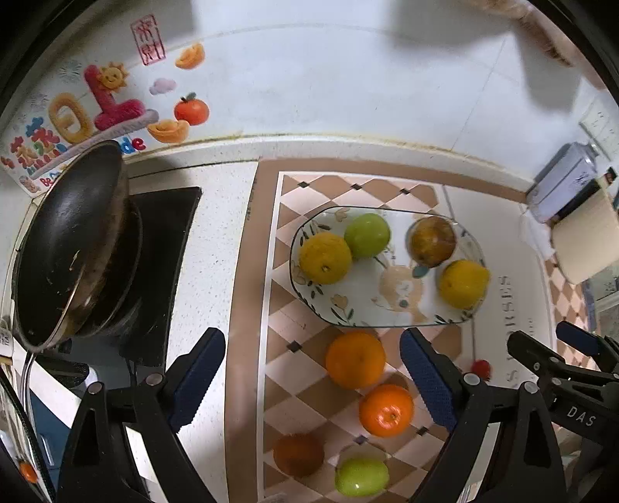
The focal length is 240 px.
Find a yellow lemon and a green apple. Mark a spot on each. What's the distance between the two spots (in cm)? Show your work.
Yellow lemon: pixel (325, 259), depth: about 24.0 cm
Green apple: pixel (368, 233), depth: about 26.3 cm
Gap in the image plane: about 5.9 cm
Depth gap = 26.3 - 24.0 = 2.3 cm
Straight-line distance = sqrt(gap in the image plane^2 + depth gap^2) = sqrt(5.9^2 + 2.3^2) = 6.3 cm
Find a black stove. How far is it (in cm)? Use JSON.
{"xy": [127, 350], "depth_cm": 24.8}
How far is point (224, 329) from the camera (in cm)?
27.3
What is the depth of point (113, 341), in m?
0.251
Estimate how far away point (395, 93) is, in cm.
25.5
